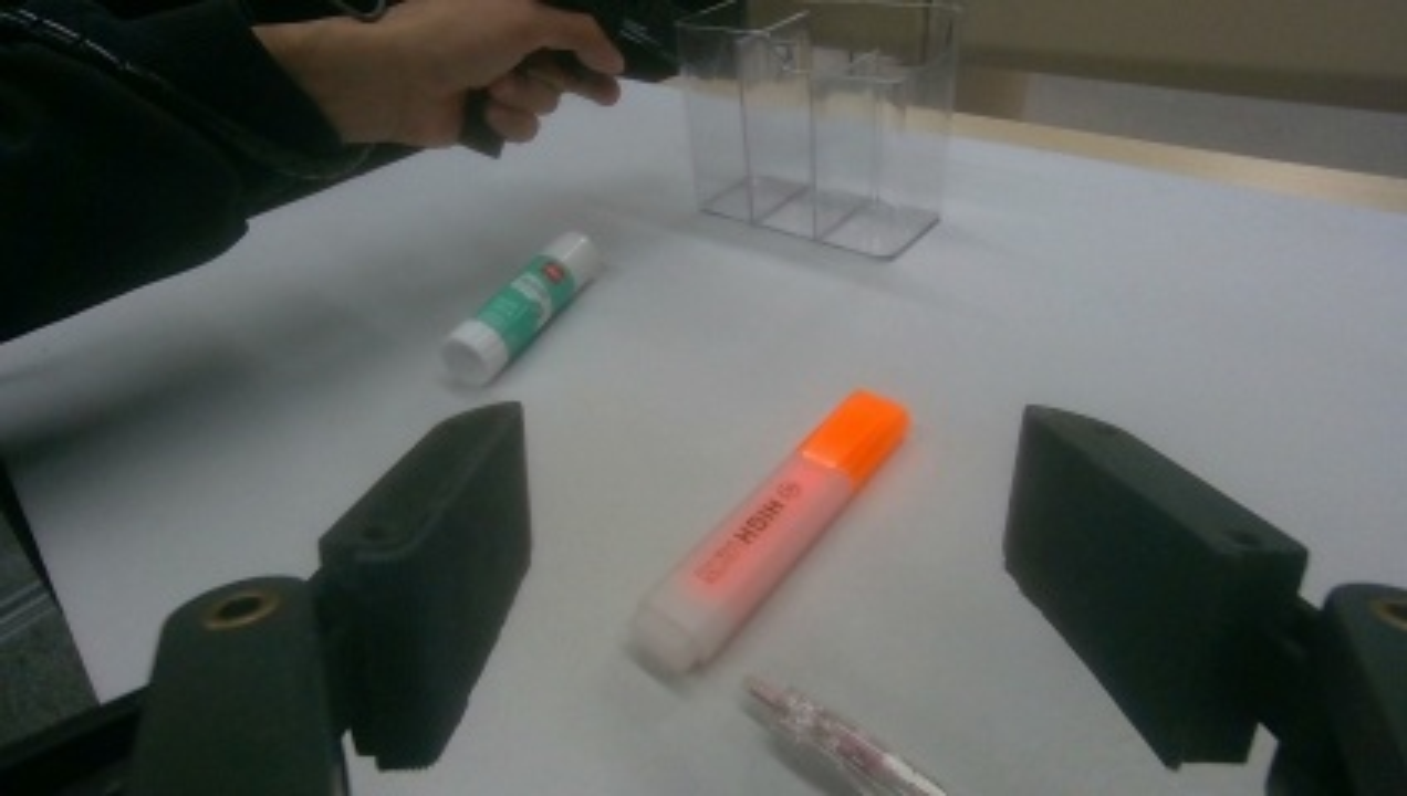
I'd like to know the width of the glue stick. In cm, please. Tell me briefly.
I'd estimate 2.6 centimetres.
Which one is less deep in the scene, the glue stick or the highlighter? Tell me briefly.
The highlighter is the nearer one.
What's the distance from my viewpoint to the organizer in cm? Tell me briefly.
Around 32.7 centimetres.
